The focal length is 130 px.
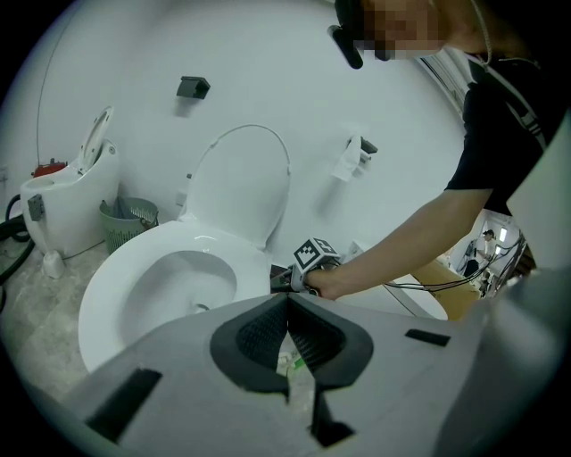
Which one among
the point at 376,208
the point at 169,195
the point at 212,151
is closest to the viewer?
the point at 212,151

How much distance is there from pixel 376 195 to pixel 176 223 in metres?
1.195

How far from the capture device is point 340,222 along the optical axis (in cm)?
94.5

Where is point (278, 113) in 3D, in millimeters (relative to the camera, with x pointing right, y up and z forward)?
(-42, 680, 661)

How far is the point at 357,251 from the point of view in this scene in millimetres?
786

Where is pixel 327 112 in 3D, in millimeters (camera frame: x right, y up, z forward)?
(266, 733, 676)

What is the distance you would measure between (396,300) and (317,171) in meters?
0.814

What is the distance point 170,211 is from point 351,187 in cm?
128.6

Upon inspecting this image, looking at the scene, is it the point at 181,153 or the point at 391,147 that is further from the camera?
the point at 391,147

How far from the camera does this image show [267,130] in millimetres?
443

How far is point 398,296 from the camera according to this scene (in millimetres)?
441

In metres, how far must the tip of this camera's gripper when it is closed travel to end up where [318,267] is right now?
0.182

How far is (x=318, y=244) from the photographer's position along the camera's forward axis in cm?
29.2

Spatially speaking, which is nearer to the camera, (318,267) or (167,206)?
(318,267)

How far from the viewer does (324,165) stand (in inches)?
31.39

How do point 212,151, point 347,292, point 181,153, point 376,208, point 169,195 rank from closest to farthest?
point 347,292 → point 212,151 → point 181,153 → point 169,195 → point 376,208

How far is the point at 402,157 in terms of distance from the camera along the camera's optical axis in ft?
2.663

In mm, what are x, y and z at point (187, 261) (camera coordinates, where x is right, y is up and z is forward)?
(-312, -110, 366)

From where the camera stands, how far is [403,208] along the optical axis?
96.6 centimetres

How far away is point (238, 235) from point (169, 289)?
0.291 metres

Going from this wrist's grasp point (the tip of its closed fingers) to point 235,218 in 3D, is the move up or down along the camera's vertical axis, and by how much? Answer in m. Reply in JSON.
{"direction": "up", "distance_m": 0.086}

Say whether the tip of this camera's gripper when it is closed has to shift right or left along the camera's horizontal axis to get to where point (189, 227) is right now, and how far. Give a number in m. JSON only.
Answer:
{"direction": "left", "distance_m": 0.308}

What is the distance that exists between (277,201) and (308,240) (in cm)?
22.9

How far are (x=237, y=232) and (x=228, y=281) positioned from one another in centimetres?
17.4

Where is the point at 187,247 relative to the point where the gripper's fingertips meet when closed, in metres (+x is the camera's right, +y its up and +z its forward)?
(-0.288, -0.005, 0.222)

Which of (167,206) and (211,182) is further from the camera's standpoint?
(167,206)

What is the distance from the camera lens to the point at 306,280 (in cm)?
27.6
